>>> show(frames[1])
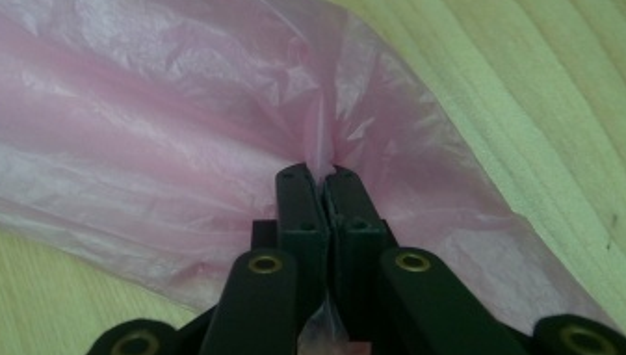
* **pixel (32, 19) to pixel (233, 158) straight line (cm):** 6.6
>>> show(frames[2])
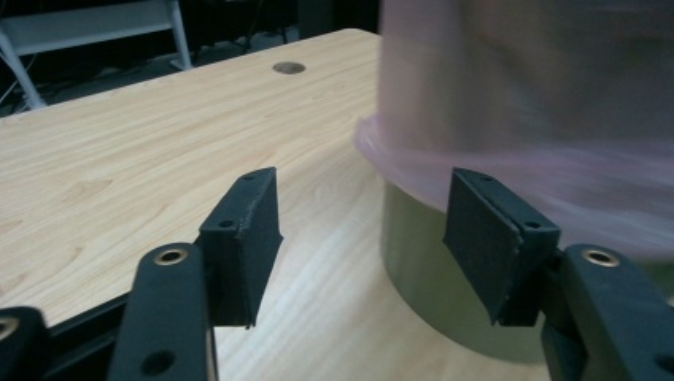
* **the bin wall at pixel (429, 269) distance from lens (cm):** 19.1
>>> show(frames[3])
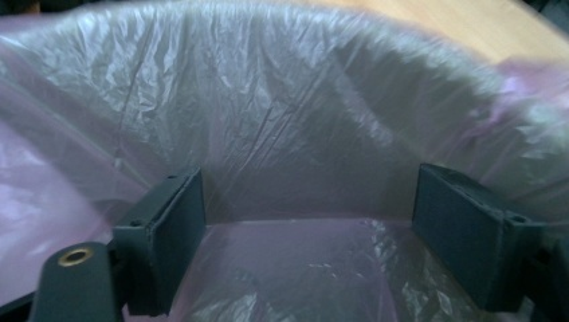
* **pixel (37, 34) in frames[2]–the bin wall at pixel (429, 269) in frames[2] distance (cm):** 199.3
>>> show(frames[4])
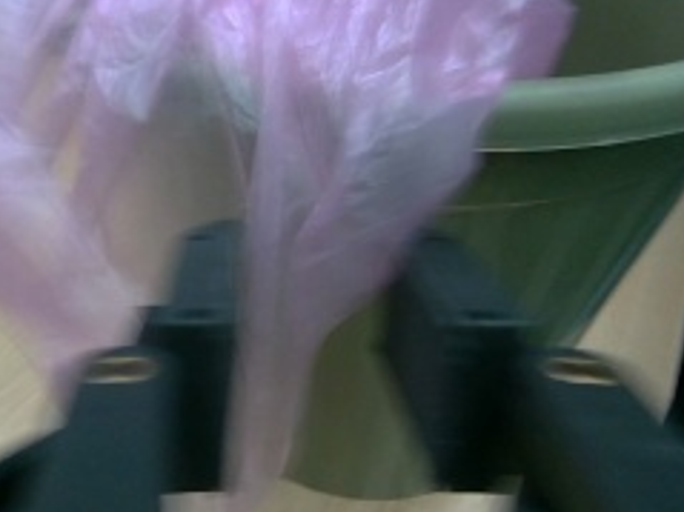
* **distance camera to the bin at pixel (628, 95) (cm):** 10.9
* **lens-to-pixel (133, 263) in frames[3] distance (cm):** 6.4
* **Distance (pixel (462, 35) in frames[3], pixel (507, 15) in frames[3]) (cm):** 7.8
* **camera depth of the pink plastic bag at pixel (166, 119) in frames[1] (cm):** 9.4
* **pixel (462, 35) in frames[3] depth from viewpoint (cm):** 36.6
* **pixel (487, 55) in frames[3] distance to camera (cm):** 34.9
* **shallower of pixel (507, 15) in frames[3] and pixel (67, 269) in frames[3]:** pixel (67, 269) in frames[3]
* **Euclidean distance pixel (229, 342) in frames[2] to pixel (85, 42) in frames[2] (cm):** 196.6
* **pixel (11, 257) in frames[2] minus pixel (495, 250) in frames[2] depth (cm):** 15.2
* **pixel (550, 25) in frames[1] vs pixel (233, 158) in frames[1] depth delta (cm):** 3.3
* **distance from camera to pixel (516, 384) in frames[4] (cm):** 8.0
